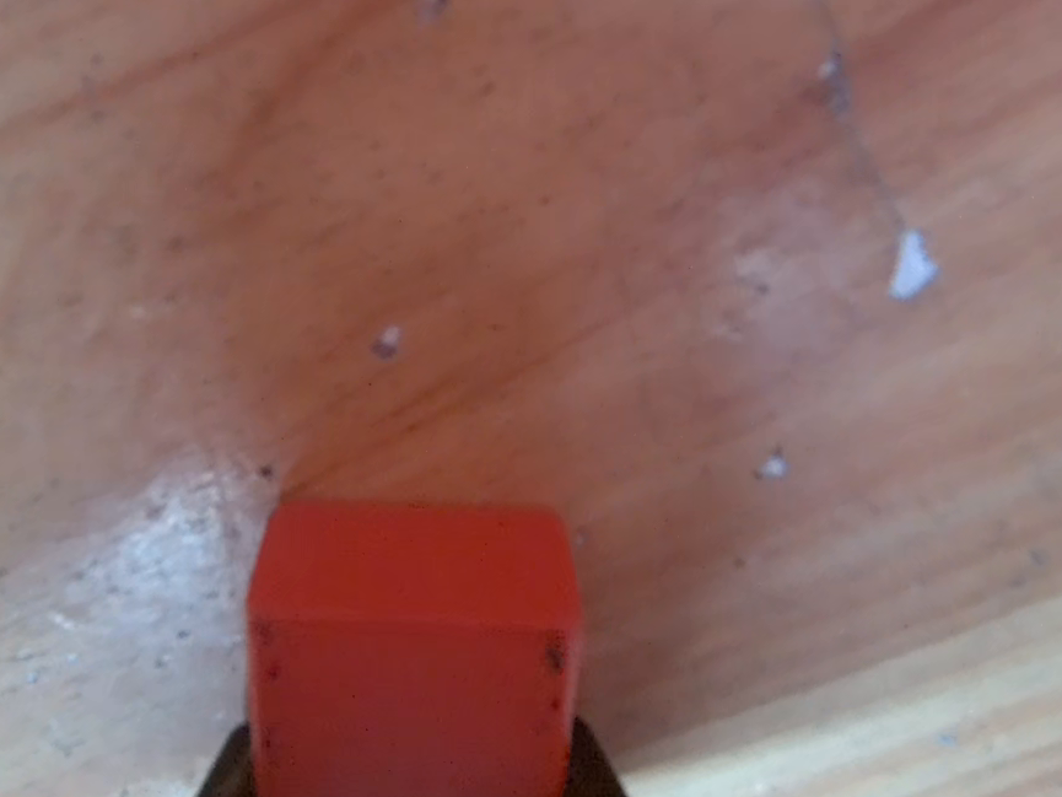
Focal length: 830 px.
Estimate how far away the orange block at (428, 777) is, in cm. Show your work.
Physical span ≈ 2.9 cm
Edges: (257, 777), (564, 777)
Span in pixels = 564 - 257 = 307 px
Distance from the camera = focal length * physical span / span in pixels = 830 * 2.9 / 307 = 7.8 cm
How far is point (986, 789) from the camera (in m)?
0.098
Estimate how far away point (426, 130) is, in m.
0.072
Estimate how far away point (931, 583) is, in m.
0.087
